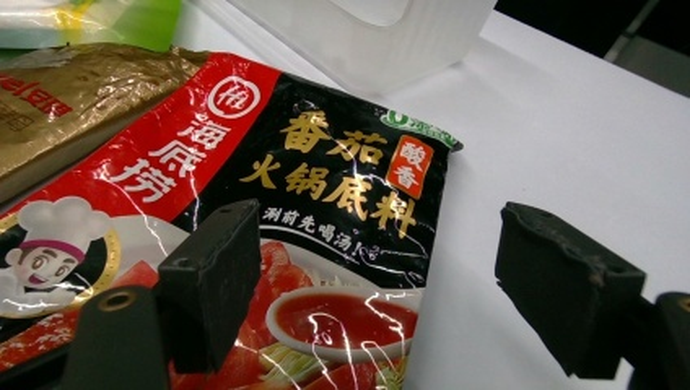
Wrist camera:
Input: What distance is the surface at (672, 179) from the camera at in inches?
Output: 9.3
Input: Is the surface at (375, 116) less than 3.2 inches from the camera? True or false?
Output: False.
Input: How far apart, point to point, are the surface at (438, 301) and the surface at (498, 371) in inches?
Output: 1.3
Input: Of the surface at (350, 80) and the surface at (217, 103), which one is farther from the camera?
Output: surface at (350, 80)
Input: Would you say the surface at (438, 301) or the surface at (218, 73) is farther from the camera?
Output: surface at (218, 73)
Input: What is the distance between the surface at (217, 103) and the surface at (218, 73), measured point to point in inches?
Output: 0.8
